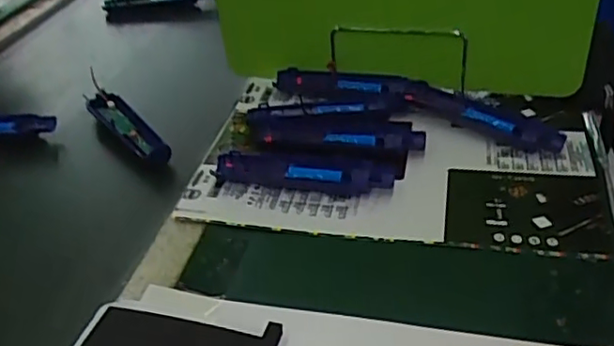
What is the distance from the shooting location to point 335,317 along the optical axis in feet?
1.481

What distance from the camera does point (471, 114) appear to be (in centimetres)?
62.2

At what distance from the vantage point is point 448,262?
492mm

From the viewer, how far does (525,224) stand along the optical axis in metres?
0.519

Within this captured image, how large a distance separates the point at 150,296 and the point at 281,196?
0.510 feet

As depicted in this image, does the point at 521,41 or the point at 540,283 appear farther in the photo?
the point at 521,41

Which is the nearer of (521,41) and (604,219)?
(604,219)

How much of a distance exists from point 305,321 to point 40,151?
1.326 ft

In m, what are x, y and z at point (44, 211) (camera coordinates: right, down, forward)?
(-0.289, 0.042, 0.680)

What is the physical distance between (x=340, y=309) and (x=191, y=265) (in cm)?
13.4

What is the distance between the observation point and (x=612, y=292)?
1.489 feet

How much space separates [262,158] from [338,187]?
82mm

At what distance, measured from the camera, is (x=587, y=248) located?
490 mm

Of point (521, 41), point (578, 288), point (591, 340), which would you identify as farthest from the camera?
point (521, 41)

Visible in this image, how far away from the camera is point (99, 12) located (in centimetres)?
103.5

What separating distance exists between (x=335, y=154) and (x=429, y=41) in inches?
8.91

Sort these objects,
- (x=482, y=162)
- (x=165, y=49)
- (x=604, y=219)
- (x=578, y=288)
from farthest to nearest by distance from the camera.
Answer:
(x=165, y=49), (x=482, y=162), (x=604, y=219), (x=578, y=288)

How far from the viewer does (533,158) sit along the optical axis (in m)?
0.591

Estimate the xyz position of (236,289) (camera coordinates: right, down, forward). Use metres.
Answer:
(-0.055, 0.091, 0.482)

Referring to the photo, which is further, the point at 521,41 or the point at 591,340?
the point at 521,41

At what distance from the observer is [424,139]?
614 mm

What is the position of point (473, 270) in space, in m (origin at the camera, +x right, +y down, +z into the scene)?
(0.130, 0.076, 0.483)

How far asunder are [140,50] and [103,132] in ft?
1.612
